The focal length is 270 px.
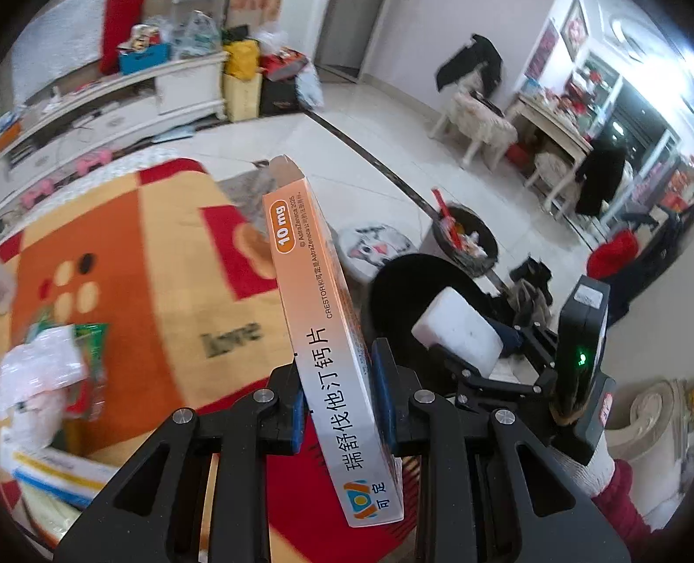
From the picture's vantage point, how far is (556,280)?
55.01 inches

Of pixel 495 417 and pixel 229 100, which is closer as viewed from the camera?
pixel 495 417

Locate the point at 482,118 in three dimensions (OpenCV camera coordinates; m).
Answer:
(0.963, -1.154, 1.471)

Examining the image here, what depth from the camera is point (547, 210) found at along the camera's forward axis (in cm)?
195.2

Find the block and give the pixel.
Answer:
(456,330)

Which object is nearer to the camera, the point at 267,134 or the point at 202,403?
the point at 202,403

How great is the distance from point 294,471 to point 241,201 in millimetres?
1118

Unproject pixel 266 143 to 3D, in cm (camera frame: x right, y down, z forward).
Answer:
(-48.0, -82.8, 141.3)

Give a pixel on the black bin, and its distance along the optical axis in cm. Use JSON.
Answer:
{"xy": [403, 294], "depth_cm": 37.6}

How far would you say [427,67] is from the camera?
2.043m

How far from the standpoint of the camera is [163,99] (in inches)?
39.60

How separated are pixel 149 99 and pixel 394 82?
2575 mm

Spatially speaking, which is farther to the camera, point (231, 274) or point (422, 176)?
point (422, 176)

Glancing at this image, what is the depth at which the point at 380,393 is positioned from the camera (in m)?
0.088

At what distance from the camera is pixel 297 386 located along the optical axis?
8.6 cm

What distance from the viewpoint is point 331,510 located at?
186 mm

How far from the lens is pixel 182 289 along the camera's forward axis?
0.251m

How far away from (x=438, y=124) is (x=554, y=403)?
7.797ft

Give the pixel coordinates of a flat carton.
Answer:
(52, 473)

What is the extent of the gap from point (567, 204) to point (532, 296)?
1622mm
